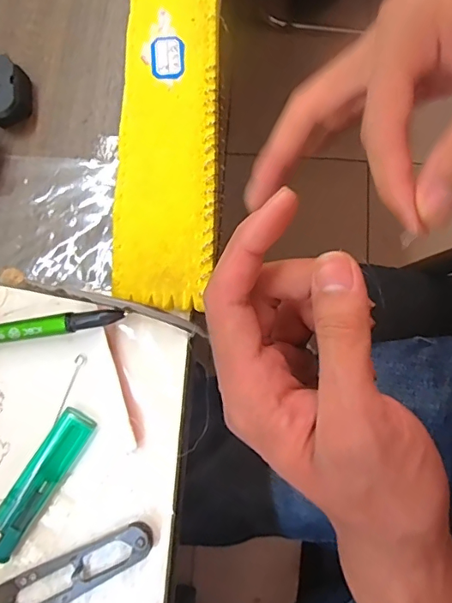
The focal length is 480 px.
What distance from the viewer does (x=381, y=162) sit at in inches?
6.98

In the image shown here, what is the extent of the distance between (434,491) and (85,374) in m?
0.20

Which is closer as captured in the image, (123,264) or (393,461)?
(393,461)

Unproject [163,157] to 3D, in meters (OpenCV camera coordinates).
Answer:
(-0.037, -0.089, 0.289)

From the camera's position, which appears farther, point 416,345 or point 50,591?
point 416,345

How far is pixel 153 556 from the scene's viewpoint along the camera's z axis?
27.8 centimetres

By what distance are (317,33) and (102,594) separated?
1.09 meters

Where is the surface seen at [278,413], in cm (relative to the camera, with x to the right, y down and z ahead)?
(1.9, 3.7, 17.0)

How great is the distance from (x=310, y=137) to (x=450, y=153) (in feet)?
0.20

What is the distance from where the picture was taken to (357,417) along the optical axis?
0.500ft

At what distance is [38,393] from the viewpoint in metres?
0.29

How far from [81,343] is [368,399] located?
0.610 ft

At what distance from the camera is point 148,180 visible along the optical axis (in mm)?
289

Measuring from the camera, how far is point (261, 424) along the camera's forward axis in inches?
6.78

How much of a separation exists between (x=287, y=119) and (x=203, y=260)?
0.10m

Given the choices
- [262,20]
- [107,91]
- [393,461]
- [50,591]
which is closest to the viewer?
[393,461]

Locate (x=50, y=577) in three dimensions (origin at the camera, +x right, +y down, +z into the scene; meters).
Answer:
(-0.089, 0.141, 0.281)

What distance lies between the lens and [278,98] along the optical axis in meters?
1.12

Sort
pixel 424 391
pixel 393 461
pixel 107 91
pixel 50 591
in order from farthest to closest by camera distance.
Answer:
pixel 424 391, pixel 107 91, pixel 50 591, pixel 393 461

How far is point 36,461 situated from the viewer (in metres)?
0.28

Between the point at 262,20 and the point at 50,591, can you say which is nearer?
the point at 50,591

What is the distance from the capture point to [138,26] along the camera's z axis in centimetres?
30.1

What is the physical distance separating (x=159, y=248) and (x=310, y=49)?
97.1 cm
